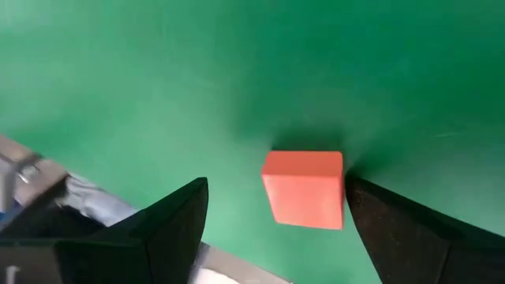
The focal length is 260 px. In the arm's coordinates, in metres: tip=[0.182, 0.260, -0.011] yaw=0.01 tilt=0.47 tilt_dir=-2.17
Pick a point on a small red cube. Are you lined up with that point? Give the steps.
Small red cube: at (304, 189)
Spot straight below the gripper: (278, 186)
Error right in the picture ≈ 0.010 m
Error up in the picture ≈ 0.008 m
Picture right, in the arm's axes = (cos(yaw), sin(yaw)) = (cos(0.01), sin(0.01)) = (1.000, 0.010)
Picture up, in the arm's axes = (-sin(yaw), cos(yaw)) = (-0.010, 1.000)
Move = error right × picture right + error up × picture up = 0.010 × (1.000, 0.010) + 0.008 × (-0.010, 1.000) = (0.010, 0.008) m
Goal = tip + move = (0.182, 0.260) + (0.010, 0.008) = (0.192, 0.268) m
Length of the move = √(0.010² + 0.008²) = 0.013 m
Lined up (within 0.02 m)? 0.013 < 0.02, so yes
